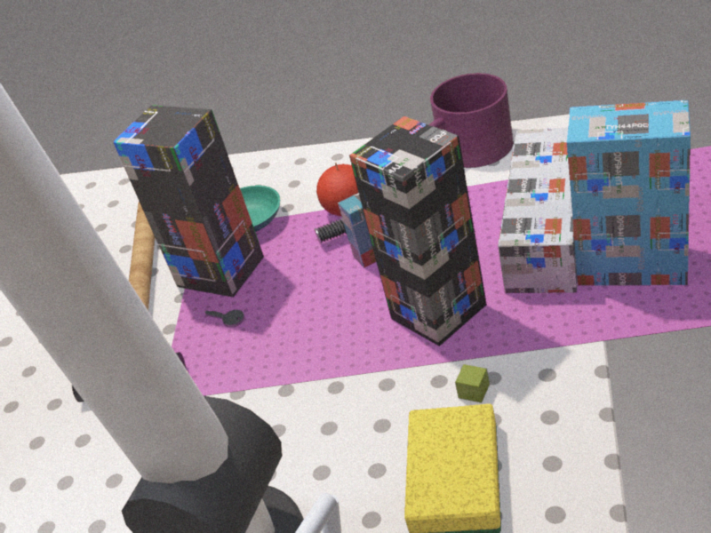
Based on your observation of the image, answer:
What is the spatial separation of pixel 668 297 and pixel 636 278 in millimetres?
34

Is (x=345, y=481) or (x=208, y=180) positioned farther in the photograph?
(x=208, y=180)

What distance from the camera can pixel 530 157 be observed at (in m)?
1.00

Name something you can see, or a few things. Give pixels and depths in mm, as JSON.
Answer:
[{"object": "cube", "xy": [472, 383], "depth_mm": 829}, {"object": "box", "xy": [420, 227], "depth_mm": 816}]

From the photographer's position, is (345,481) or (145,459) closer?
(145,459)

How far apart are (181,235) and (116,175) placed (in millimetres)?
334

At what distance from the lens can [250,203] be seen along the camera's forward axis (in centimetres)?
114.4

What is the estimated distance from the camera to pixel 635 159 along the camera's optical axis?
0.81m

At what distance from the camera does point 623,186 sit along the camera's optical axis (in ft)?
2.74

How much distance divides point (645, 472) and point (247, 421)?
1.21 meters

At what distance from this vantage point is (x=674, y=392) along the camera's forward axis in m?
1.82

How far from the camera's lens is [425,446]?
781 mm

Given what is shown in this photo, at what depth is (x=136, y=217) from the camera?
3.774 feet

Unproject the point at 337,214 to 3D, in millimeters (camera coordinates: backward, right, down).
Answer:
(-1077, -21, -60)

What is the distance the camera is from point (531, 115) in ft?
8.74

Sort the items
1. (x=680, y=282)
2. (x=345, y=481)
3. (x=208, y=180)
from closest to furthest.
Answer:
(x=345, y=481)
(x=680, y=282)
(x=208, y=180)

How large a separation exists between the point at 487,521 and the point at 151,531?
253mm

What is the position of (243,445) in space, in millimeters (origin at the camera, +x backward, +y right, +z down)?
(-678, -80, 129)
